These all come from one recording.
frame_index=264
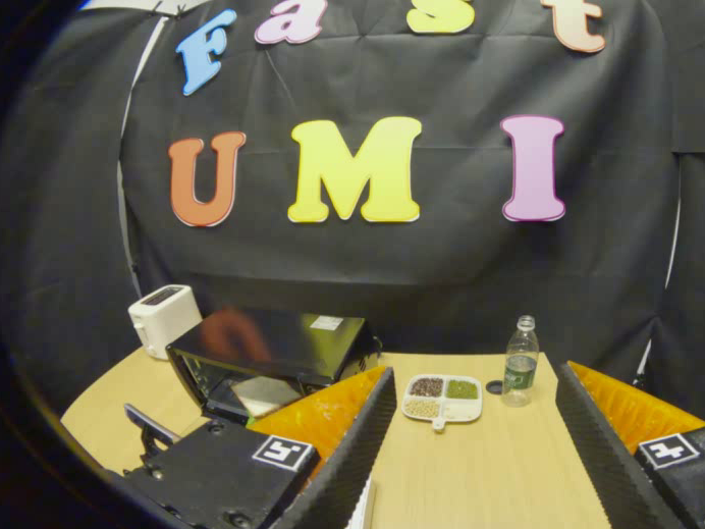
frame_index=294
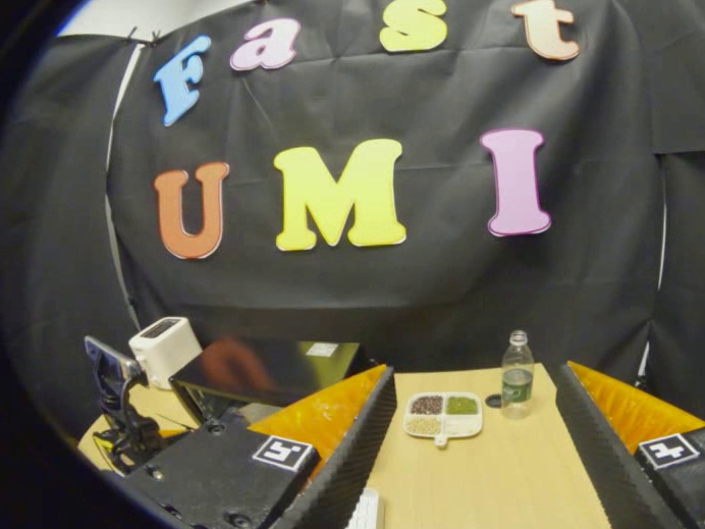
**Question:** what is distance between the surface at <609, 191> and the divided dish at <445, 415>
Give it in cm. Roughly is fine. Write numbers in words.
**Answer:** seventy-two centimetres

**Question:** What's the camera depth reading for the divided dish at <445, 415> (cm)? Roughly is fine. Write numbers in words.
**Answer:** fifty-six centimetres

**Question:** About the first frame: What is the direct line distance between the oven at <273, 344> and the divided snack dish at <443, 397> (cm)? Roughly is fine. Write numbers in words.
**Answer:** thirty-three centimetres

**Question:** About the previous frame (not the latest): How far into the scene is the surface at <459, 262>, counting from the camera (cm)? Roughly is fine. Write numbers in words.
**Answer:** seventy-four centimetres

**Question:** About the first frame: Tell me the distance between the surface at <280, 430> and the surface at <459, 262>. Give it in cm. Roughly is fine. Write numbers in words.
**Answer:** seventy centimetres

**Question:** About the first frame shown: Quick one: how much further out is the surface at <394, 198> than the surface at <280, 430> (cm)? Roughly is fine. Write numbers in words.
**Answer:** sixty-five centimetres

